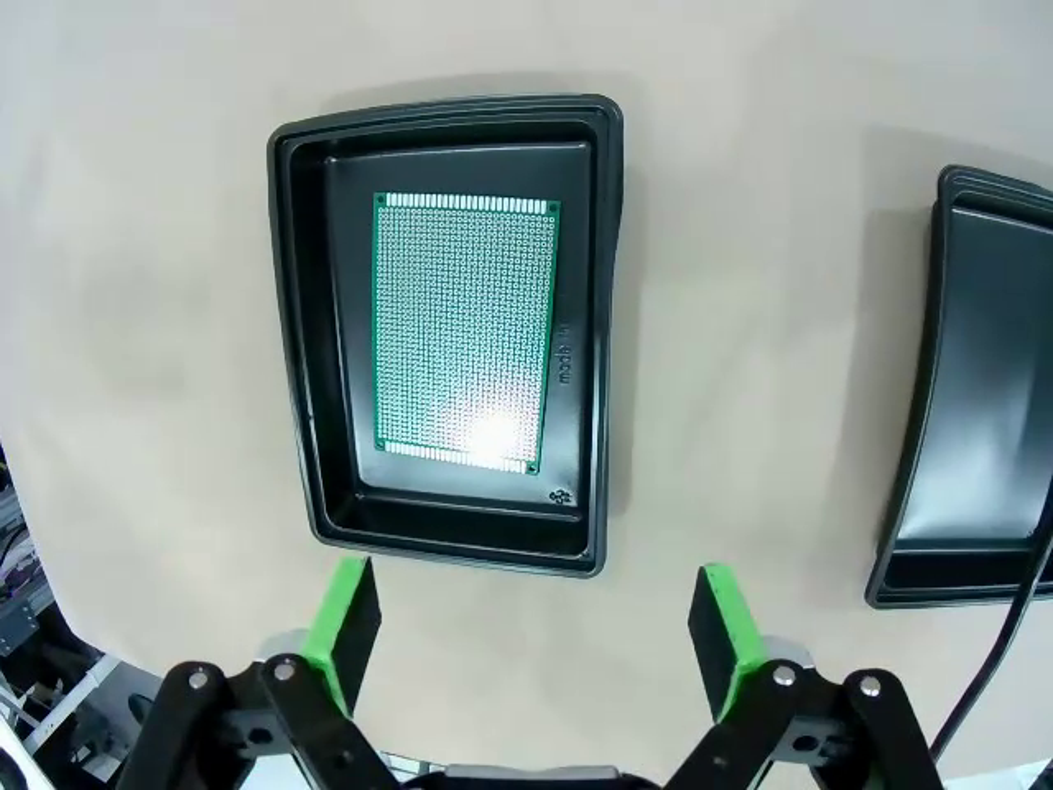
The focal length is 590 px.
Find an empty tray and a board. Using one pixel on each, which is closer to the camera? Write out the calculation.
Empty tray: at (986, 413), depth ≈ 21.4 cm
Board: at (463, 315), depth ≈ 24.7 cm
Depths: 21.4 < 24.7
Closer: empty tray
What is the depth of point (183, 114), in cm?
23.7
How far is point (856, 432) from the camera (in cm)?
23.4
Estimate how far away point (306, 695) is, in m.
0.088
